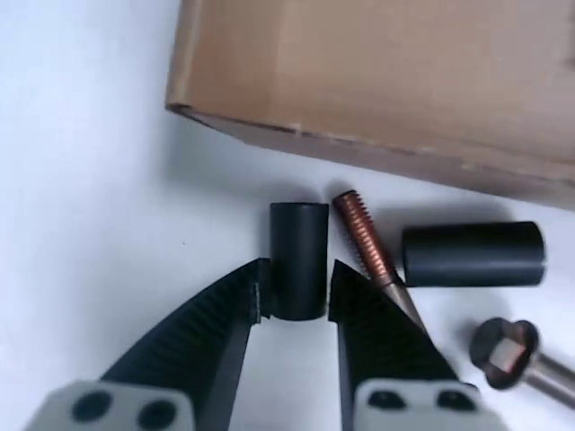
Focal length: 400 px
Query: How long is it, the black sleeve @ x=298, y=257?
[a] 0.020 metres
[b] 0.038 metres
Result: [b]
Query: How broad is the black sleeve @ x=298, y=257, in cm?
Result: 1.9 centimetres
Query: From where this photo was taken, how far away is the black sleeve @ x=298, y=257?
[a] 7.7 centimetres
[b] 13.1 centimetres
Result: [b]
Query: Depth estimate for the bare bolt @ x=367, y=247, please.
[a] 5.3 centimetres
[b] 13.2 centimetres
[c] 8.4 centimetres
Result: [b]
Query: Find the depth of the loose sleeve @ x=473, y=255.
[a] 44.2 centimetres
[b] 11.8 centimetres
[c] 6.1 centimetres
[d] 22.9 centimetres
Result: [b]
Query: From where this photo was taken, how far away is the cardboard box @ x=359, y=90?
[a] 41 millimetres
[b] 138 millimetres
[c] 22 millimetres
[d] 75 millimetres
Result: [b]
